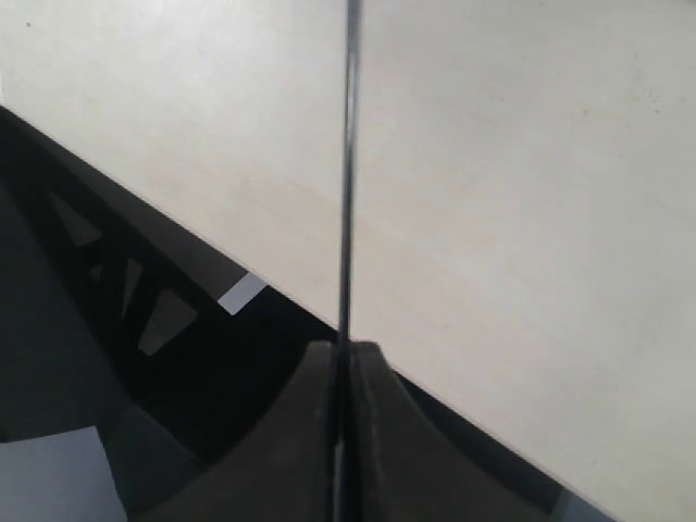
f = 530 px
Which of these two is further from the camera: the surface at (359, 362), the surface at (505, 213)? Answer: the surface at (505, 213)
Let me know the depth of the surface at (124, 335). Answer: 35.8 cm
Check whether the distance from the camera to the surface at (28, 353) is below 75 cm. Write 1 for yes and 0 for no. Answer: 1
please estimate depth for the surface at (63, 156) Answer: 28.9 cm
Length of the straight line joining the surface at (511, 449) and the surface at (505, 213)? Answer: 8.3 cm
Length of the straight line joining the surface at (28, 353) and the surface at (359, 362)? Answer: 29.7 cm
In this picture, how far from the camera is the surface at (672, 225)? Answer: 16.8 cm
